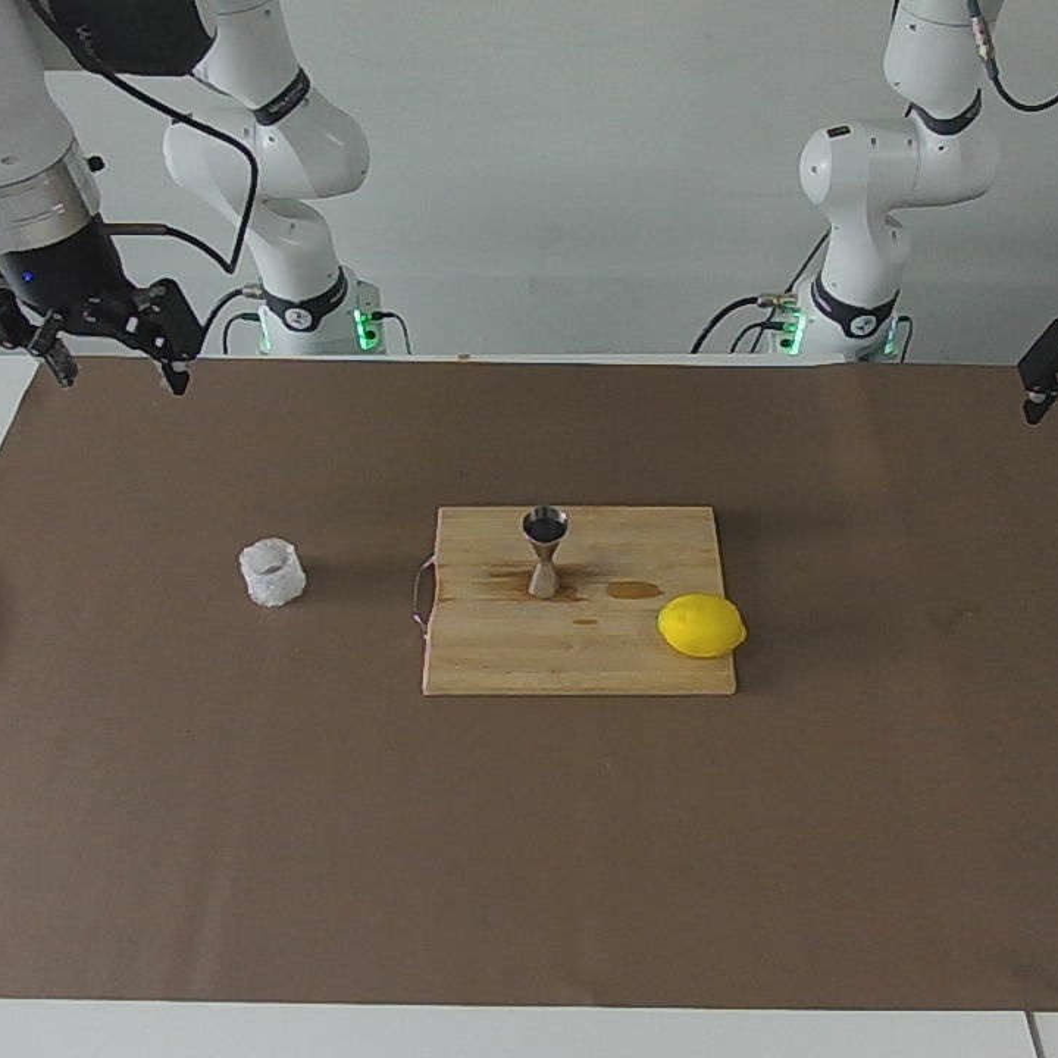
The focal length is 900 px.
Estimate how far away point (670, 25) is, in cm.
149.3
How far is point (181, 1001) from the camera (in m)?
0.781
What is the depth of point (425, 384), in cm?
122.6
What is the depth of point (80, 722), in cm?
93.1
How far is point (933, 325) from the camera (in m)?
2.039
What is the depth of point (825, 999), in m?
0.785
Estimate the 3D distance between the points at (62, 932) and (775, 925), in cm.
64.4
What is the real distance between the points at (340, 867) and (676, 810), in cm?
32.6
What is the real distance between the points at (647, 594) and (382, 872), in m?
0.398
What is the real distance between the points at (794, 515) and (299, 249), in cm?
74.0
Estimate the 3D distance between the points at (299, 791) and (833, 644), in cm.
58.5
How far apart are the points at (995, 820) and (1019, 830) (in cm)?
2.4
